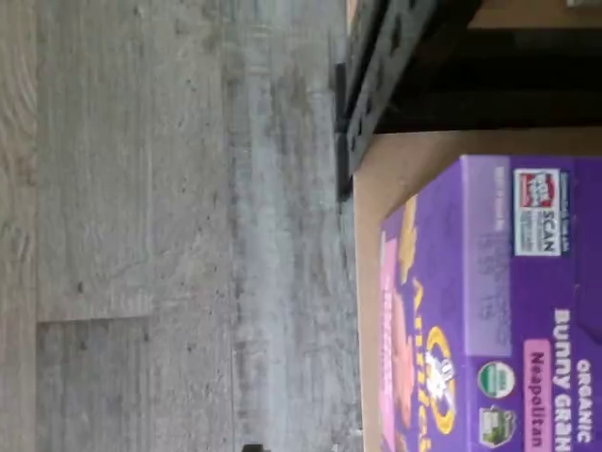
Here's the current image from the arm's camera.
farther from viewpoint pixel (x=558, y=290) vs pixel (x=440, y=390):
pixel (x=440, y=390)
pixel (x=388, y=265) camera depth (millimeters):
306
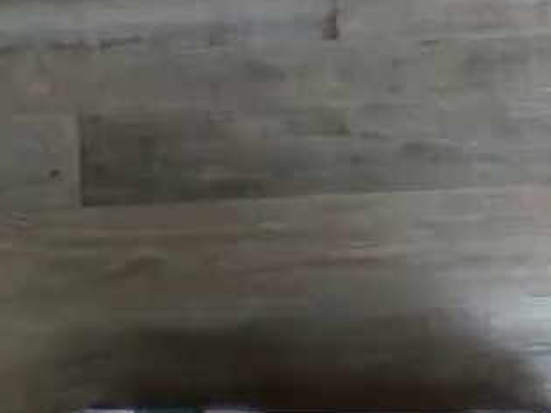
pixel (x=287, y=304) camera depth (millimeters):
961
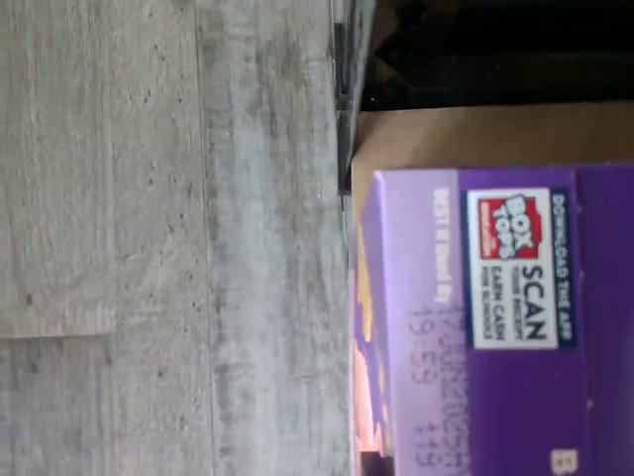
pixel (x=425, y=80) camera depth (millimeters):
256
